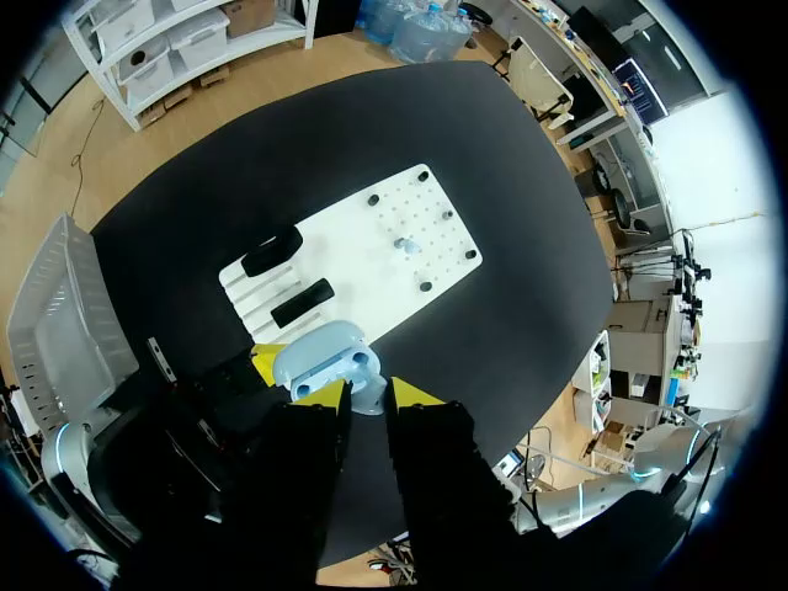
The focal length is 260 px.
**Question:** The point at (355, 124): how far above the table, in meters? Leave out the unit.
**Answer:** 0.000

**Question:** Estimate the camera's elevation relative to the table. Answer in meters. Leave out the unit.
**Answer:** 0.290

